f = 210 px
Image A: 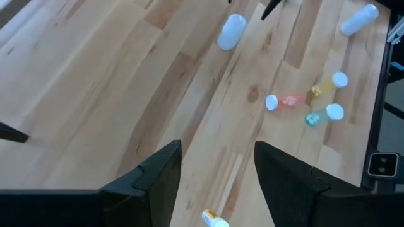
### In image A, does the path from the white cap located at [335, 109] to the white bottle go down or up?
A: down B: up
B: up

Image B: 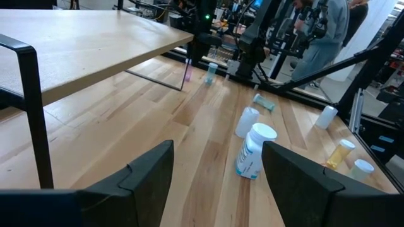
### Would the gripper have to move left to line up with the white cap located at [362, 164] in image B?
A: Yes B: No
B: No

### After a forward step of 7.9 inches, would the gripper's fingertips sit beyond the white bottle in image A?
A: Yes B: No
B: No

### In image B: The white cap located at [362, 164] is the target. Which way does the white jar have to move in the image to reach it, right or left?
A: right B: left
A: right

